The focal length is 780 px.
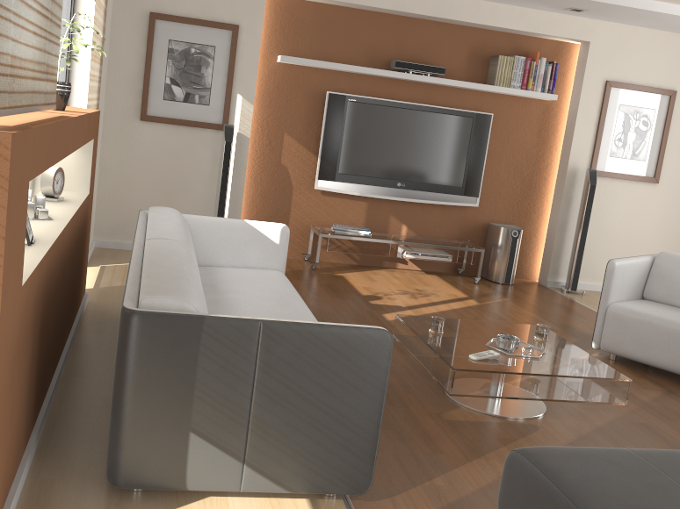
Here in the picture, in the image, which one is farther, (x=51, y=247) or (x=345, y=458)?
(x=51, y=247)

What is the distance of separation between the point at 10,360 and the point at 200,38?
4.70 meters

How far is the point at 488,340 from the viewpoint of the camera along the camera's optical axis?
4103mm

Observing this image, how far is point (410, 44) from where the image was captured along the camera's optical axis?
23.2 ft

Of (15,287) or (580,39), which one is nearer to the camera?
(15,287)

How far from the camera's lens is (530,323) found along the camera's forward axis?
19.5ft

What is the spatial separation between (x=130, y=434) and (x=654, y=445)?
2.53 metres

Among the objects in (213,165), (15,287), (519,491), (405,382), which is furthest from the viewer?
(213,165)

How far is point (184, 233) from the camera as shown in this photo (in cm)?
382

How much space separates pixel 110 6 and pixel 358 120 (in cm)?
233

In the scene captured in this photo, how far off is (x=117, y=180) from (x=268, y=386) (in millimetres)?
4357

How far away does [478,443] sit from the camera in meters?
3.49

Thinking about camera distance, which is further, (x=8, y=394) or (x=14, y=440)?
(x=14, y=440)

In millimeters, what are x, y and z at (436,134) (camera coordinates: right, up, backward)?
(884, 1105, -7194)

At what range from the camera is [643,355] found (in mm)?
4981

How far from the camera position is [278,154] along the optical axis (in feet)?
23.0

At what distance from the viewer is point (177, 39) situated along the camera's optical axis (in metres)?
6.36

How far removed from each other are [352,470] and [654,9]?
5228mm

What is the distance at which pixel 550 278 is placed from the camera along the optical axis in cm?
757

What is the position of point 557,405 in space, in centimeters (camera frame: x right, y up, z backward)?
(114, -79, -416)

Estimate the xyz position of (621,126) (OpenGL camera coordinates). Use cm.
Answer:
(265, 120, -741)

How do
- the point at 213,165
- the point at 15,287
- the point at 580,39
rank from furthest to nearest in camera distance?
the point at 580,39
the point at 213,165
the point at 15,287

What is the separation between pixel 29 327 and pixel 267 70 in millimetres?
4716
